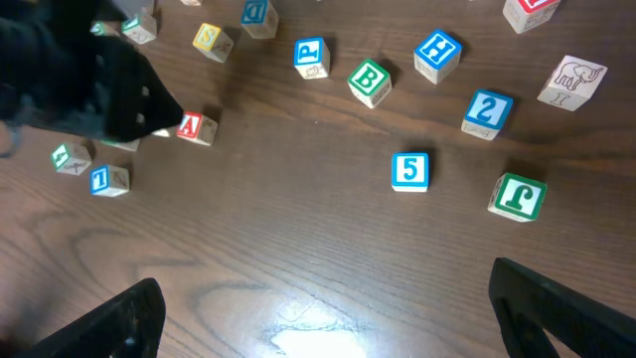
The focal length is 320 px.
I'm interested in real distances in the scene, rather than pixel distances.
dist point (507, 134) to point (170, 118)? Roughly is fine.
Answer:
30 centimetres
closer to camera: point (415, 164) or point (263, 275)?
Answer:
point (415, 164)
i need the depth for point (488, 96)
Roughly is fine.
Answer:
27 centimetres
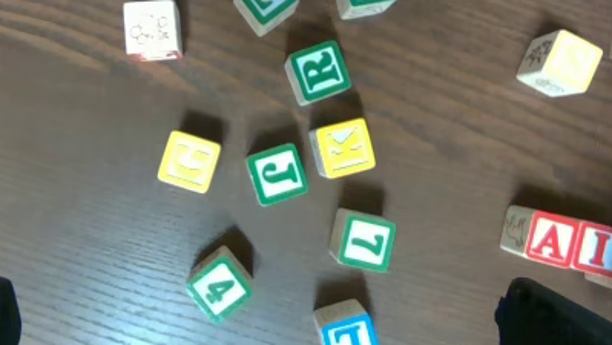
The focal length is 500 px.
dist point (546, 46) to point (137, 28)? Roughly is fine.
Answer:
25 centimetres
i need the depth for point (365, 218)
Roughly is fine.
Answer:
30 centimetres
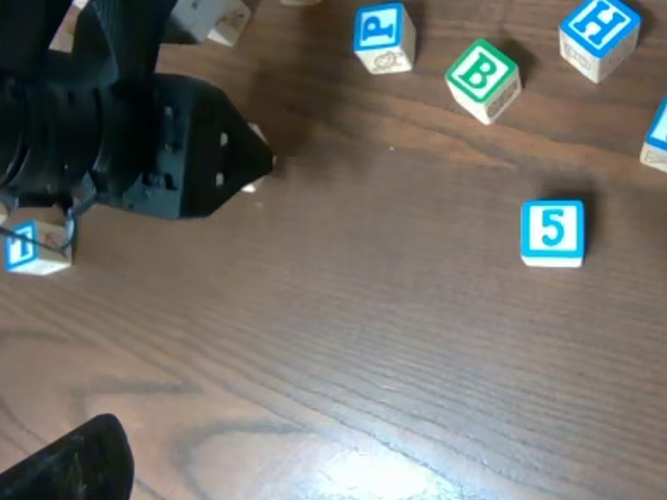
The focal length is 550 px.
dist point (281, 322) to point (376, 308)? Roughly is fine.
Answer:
6 centimetres
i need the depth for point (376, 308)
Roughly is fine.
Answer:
33 centimetres
